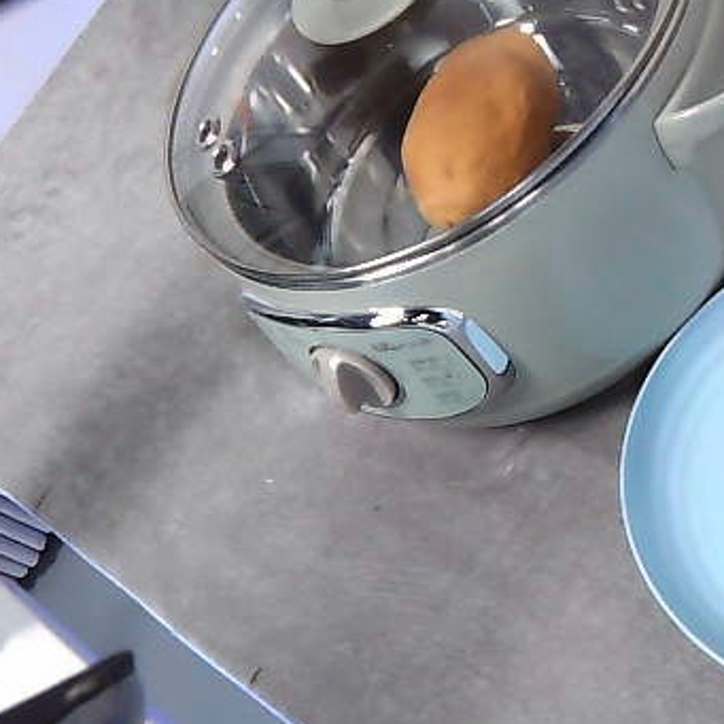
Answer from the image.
What's the move from fingertips to the lid seen at (289, 190), per gripper axis? Answer in cm.
Answer:
left 9.0 cm, up 4.2 cm and forward 36.7 cm
If the jaws kept going straight ahead, would they pass within 3 cm of the potato?
Answer:
no
How far is it, along the gripper's heading, from the fingertips to the potato? Answer in cm.
Answer:
roughly 32.0 cm
